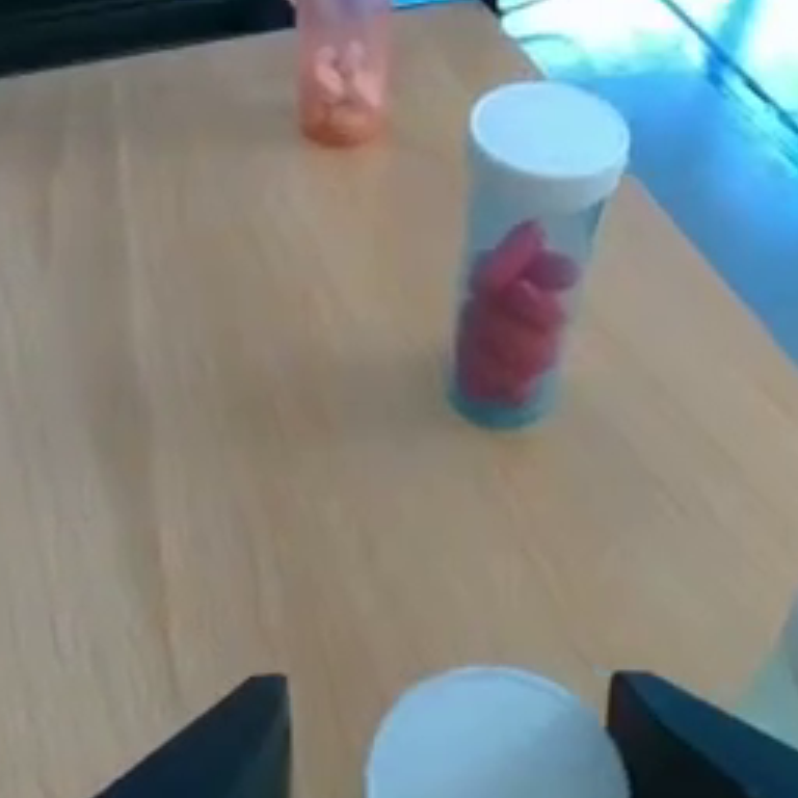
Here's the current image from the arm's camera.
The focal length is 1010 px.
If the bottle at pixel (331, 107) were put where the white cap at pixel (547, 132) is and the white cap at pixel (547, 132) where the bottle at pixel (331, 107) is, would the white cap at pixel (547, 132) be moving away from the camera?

Yes

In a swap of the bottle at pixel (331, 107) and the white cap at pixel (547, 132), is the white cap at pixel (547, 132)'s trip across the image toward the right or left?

Left

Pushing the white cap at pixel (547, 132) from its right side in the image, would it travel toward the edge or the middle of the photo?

The middle

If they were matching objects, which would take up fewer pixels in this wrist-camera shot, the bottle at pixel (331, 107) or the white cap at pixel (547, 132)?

The bottle

